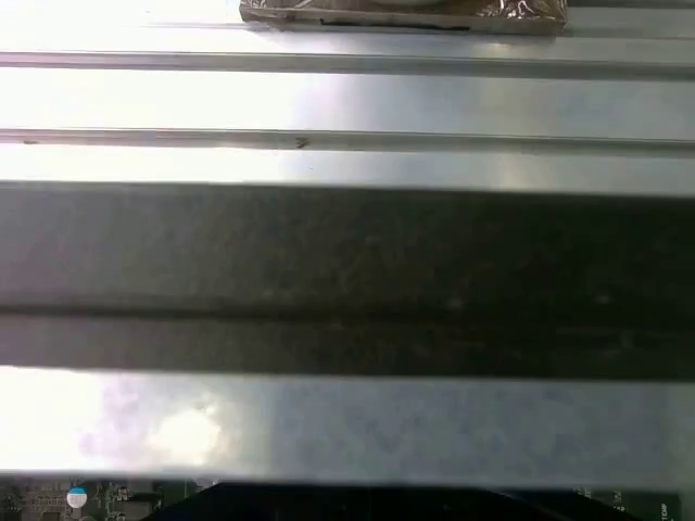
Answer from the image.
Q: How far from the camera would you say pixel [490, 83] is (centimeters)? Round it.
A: Estimated at 21 cm.
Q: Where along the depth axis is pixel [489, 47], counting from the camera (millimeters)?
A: Depth: 214 mm.
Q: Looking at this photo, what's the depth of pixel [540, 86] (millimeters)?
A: Its depth is about 211 mm.
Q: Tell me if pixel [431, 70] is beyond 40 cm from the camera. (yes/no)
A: No.
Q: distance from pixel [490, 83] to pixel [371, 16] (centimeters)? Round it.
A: Somewhere around 7 cm.
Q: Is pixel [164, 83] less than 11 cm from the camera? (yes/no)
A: No.
